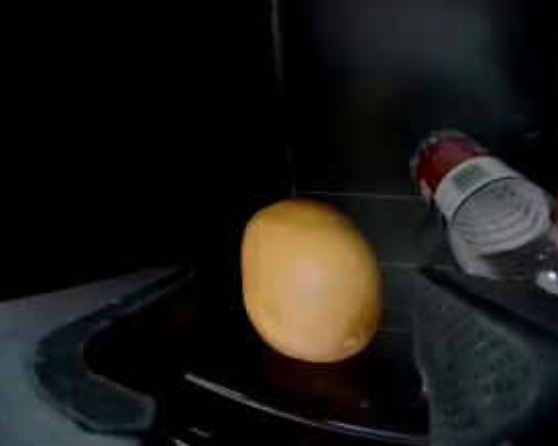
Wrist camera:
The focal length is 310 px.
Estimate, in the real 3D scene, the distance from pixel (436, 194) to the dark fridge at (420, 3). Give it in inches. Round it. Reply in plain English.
approx 7 inches
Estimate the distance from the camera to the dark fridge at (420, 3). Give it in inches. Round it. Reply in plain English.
Roughly 8 inches from the viewpoint.
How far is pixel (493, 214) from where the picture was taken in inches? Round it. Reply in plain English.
Around 7 inches.
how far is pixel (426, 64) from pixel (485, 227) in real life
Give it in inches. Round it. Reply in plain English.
It comes to 7 inches.
